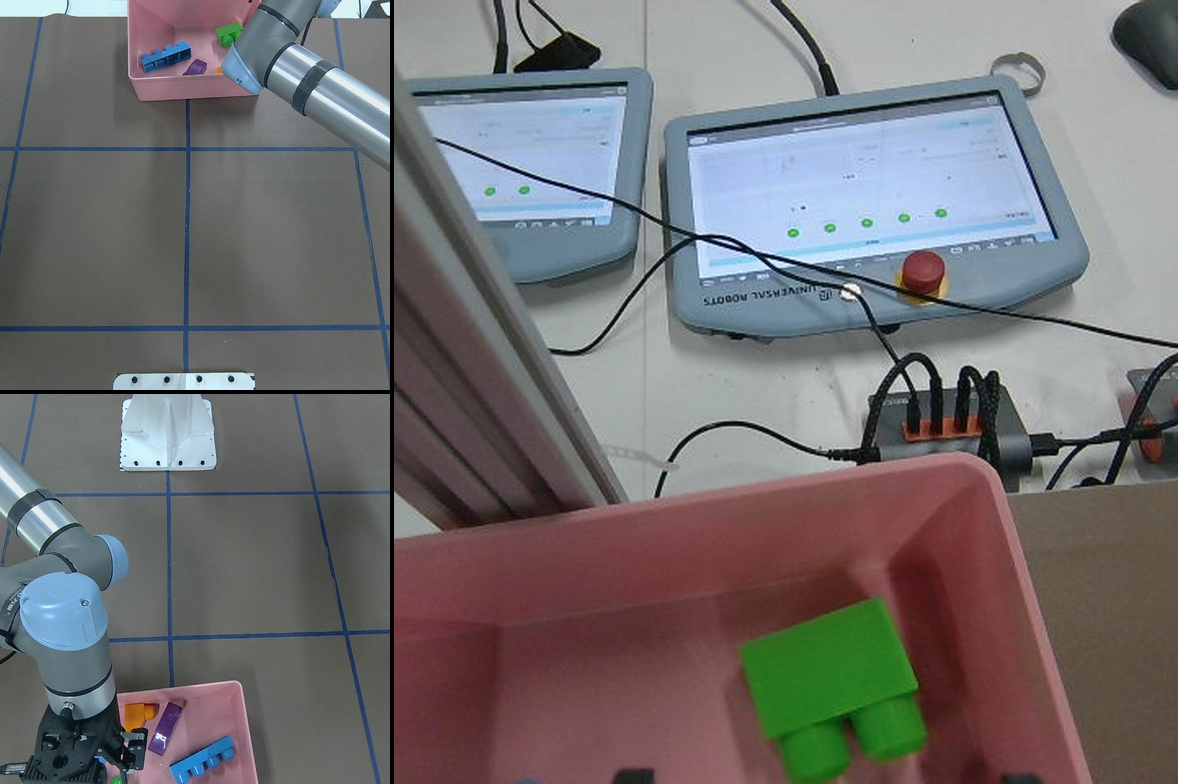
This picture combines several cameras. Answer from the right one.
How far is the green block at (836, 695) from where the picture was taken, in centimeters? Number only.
29.6
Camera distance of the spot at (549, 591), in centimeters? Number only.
32.0
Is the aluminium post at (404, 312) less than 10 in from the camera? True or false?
true
